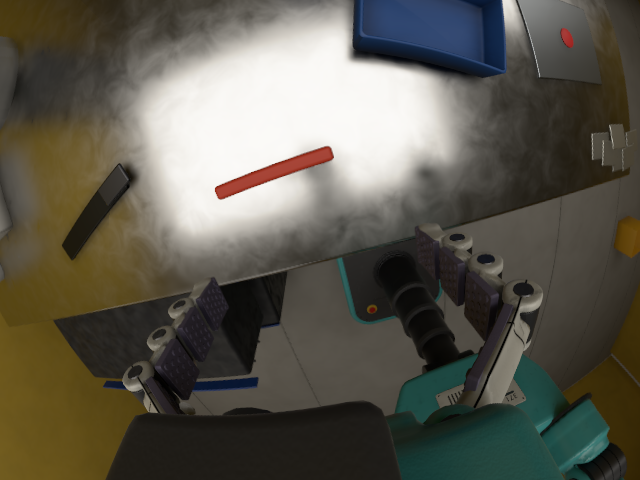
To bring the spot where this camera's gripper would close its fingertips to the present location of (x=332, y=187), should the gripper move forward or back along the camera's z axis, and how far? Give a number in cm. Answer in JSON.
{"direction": "forward", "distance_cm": 23.6}

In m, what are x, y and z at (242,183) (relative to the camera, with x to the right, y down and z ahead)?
(-0.110, -0.080, 0.364)

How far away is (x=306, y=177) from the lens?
0.377m

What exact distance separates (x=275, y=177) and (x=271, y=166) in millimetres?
16

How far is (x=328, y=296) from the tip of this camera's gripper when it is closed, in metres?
1.345

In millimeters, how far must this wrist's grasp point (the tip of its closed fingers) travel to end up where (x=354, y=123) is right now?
275

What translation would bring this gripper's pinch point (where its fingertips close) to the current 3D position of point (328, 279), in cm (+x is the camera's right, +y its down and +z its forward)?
(4.7, 19.3, 127.0)

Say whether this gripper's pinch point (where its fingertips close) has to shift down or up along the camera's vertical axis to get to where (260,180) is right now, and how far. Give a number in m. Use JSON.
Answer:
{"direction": "up", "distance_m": 0.100}

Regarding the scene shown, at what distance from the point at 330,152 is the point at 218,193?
0.170 meters

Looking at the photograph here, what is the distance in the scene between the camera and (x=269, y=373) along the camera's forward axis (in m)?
1.695

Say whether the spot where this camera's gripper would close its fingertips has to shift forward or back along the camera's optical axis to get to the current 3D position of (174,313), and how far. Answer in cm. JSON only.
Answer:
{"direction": "back", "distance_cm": 3.2}

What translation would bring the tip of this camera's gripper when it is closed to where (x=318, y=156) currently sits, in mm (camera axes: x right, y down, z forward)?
(0, -130, 206)

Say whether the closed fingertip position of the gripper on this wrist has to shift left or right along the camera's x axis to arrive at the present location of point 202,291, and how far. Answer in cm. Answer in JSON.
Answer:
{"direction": "left", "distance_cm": 6.1}

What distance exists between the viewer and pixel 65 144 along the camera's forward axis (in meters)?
0.323

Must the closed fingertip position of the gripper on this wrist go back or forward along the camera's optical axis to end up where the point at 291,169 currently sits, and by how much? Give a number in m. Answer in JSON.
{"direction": "forward", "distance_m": 0.211}

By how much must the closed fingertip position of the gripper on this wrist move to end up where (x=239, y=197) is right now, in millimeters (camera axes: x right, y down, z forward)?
(-118, -80, 236)

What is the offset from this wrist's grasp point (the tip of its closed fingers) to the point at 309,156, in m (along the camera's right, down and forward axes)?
(-0.012, -0.130, 0.205)

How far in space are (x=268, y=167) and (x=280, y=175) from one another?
2.0 centimetres

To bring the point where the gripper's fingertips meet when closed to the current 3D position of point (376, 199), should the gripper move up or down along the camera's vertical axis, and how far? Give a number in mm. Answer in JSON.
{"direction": "up", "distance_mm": 77}

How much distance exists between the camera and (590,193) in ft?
4.162
